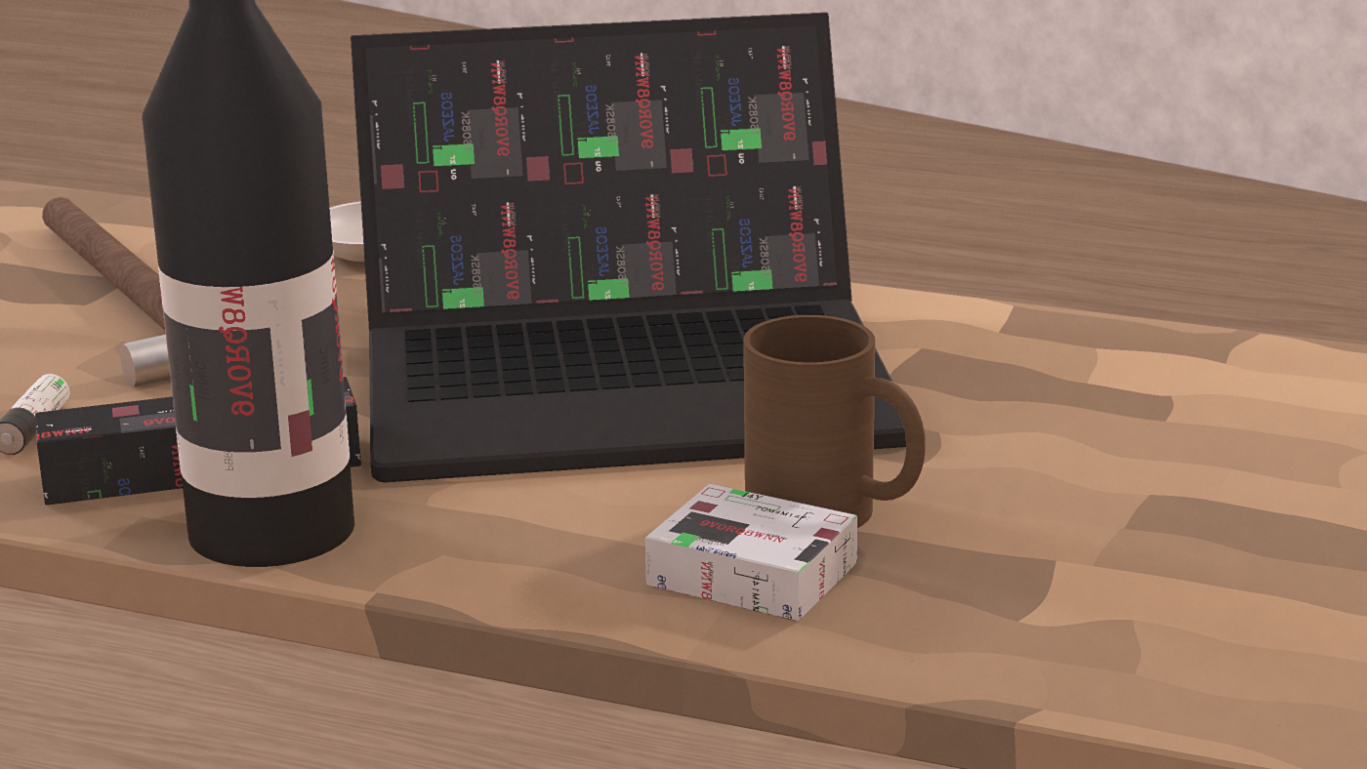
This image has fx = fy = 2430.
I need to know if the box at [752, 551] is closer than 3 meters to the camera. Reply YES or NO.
YES
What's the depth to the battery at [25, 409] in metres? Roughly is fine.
1.4
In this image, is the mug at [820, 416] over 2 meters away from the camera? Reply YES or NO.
NO
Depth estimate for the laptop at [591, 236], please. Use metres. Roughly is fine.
1.5
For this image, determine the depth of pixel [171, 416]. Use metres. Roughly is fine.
1.3
